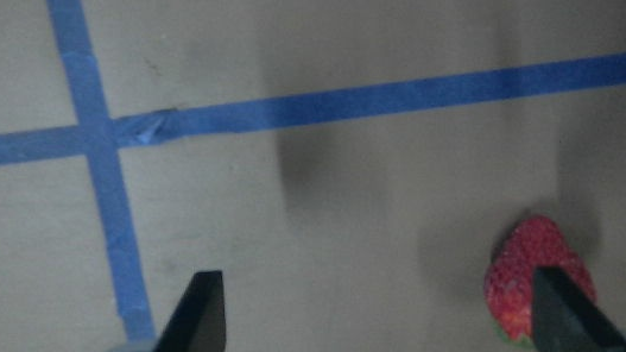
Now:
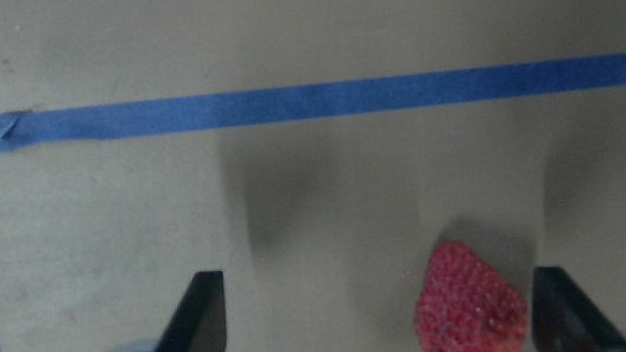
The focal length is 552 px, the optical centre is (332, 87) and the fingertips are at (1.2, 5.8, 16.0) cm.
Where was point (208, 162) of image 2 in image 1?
[333, 151]
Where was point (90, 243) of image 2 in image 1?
[228, 223]
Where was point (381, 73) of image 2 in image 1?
[491, 66]
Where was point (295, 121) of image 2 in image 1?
[411, 112]
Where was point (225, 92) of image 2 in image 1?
[347, 88]
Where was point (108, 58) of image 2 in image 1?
[243, 61]
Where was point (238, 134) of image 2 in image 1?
[360, 125]
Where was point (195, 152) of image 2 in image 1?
[321, 142]
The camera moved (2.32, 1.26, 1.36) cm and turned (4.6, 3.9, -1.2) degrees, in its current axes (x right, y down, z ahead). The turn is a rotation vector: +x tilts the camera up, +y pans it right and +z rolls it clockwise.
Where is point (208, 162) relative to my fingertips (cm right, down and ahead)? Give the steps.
Match in image 1: (333, 151)
Lens distortion: small
Without the rotation = (333, 151) rotated by (-4.6, -3.9, 1.2) degrees = (293, 196)
Parallax in x = 293 - 208 = 85 px
Pixels from centre = 293 - 332 = -39 px
Depth = (focal length * move right - pixels from centre * move ahead) / parallax = (552 * 2.32 - (-39) * 1.36) / 85 = (1280.64 - (-53.04)) / 85 = 1333.68 / 85 = 15.7 cm
Right of the camera = (x - centre x) * depth / focal length = (208 - 332) * 15.7 / 552 = -3.5 cm
Down from the camera = (y - centre y) * depth / focal length = (162 - 87) * 15.7 / 552 = 2.1 cm
Offset = (right, down, depth) - fingertips = (-3.5, 2.1, 15.7) - (1.2, 5.8, 16.0) = (-4.7, -3.7, -0.3) cm
Between the fingers? no
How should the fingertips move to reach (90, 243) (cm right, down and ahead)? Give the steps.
Match in image 1: (228, 223)
Lens distortion: small
Without the rotation = (228, 223) rotated by (-4.6, -3.9, 1.2) degrees = (182, 271)
Parallax in x = 182 - 90 = 92 px
Pixels from centre = 182 - 332 = -150 px
Depth = (focal length * move right - pixels from centre * move ahead) / parallax = (552 * 2.32 - (-150) * 1.36) / 92 = (1280.64 - (-204)) / 92 = 1484.64 / 92 = 16.1 cm
Right of the camera = (x - centre x) * depth / focal length = (90 - 332) * 16.1 / 552 = -7.1 cm
Down from the camera = (y - centre y) * depth / focal length = (243 - 87) * 16.1 / 552 = 4.6 cm
Offset = (right, down, depth) - fingertips = (-7.1, 4.6, 16.1) - (1.2, 5.8, 16.0) = (-8.3, -1.2, 0.1) cm
Between the fingers? no
